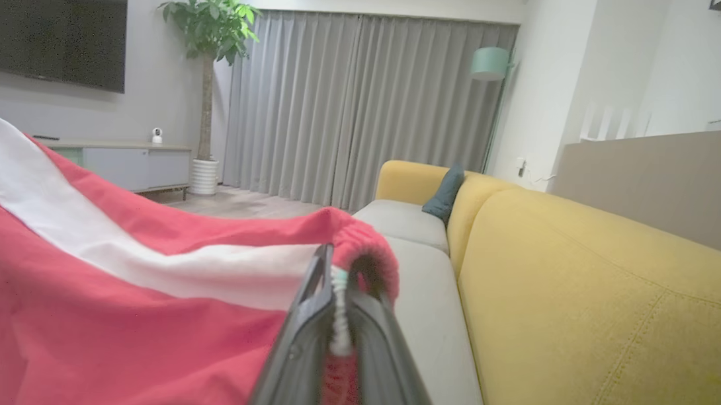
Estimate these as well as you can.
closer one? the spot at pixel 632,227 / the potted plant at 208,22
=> the spot at pixel 632,227
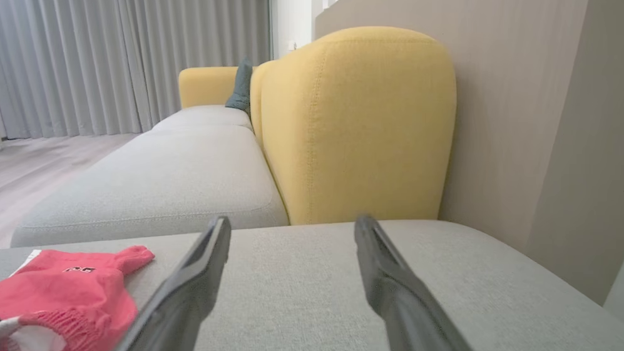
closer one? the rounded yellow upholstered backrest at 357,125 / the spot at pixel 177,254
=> the spot at pixel 177,254
